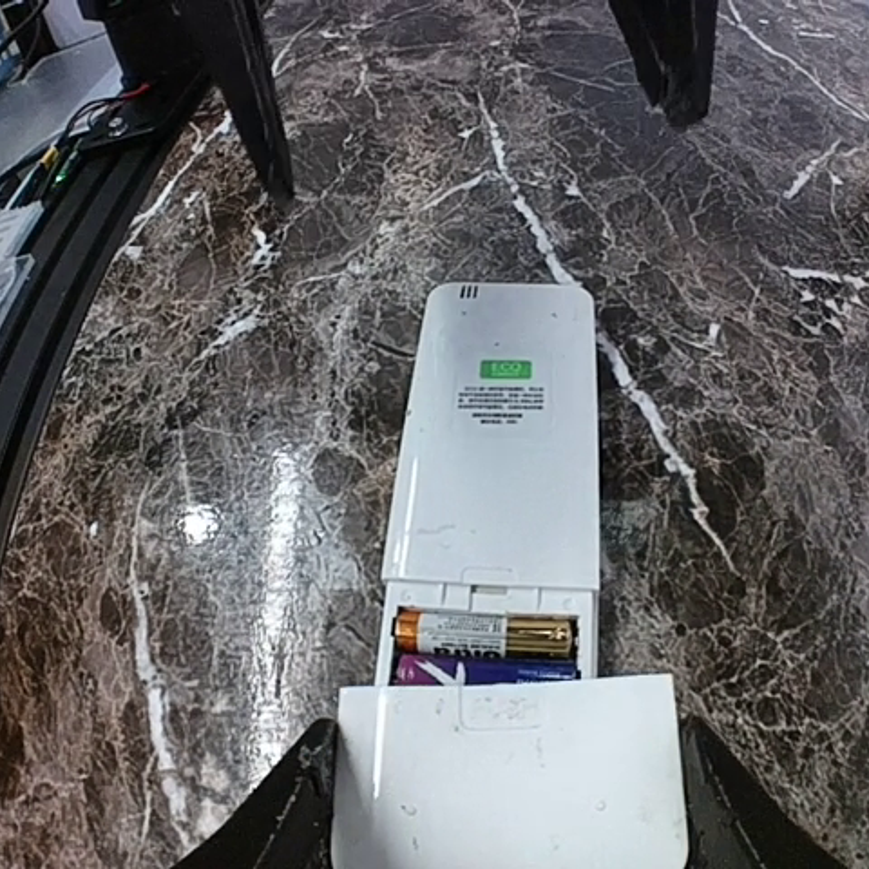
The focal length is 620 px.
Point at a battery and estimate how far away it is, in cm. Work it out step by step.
Position in the image: (426, 632)
Endpoints: (395, 631), (572, 640)
Apparent span = √((572 − 395)² + (640 − 631)²) = 177 px
Physical span ≈ 4.2 cm
Distance = focal length × physical span ÷ apparent span = 620 × 4.2 ÷ 177 = 14.7 cm
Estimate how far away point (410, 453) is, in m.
0.167
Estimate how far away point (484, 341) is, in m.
0.186
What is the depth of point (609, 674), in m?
0.151
